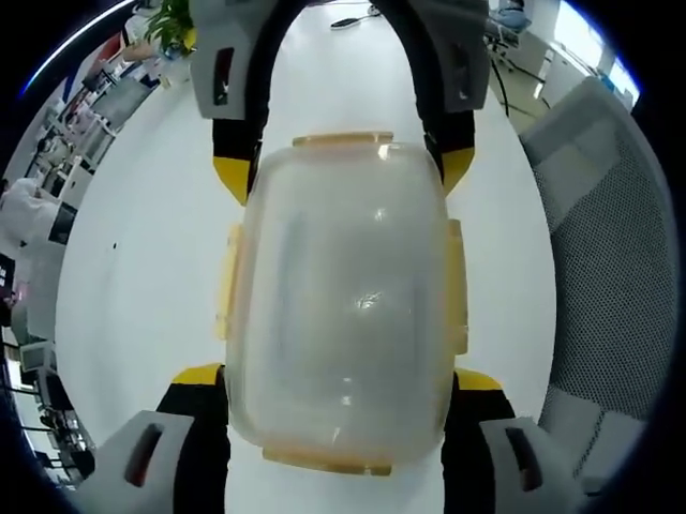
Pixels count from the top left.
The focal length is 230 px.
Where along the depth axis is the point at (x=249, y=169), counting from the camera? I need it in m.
about 0.099 m

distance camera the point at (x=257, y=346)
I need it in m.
about 0.110 m

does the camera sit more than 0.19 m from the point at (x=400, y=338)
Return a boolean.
false

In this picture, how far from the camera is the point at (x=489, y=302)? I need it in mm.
about 151 mm

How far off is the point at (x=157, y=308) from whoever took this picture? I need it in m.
about 0.192 m

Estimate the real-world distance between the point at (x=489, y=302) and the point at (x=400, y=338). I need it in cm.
about 10.2 cm

